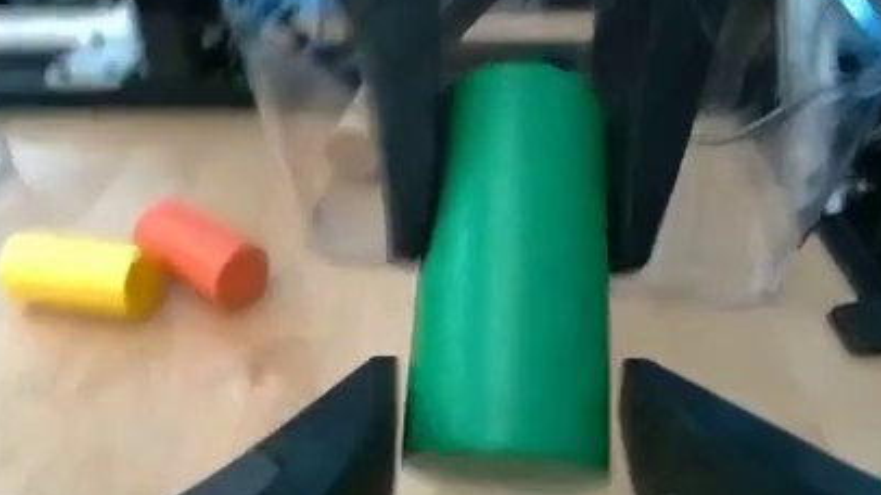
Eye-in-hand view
Operator: Suppose the yellow cylinder seen at column 87, row 274 and a cup placed at the exact middle of the image trade positions. Which way does the yellow cylinder seen at column 87, row 274 travel, left or right?
Robot: right
Operator: If the green cylinder seen at column 508, row 359 and the yellow cylinder seen at column 87, row 274 swapped places, would the green cylinder seen at column 508, row 359 look smaller to the camera afterward?
Robot: yes
Operator: To avoid crossing, the arm entering from the image's left edge should take which object, the green cylinder seen at column 508, row 359 or the orange cylinder seen at column 185, row 239?
Robot: the orange cylinder
Operator: A rope from the camera is just long enough to reach the green cylinder seen at column 508, row 359. Would it reach the orange cylinder seen at column 185, row 239 too?
Robot: no
Operator: Zoomed in at the bottom of this image and scrolling up, which of the green cylinder seen at column 508, row 359 or the yellow cylinder seen at column 87, row 274 comes into view first?
Robot: the green cylinder
Operator: Of two statements, 'the orange cylinder seen at column 185, row 239 is left of the centre' and 'the orange cylinder seen at column 185, row 239 is right of the centre', which is false, the second or the first?
Robot: the second
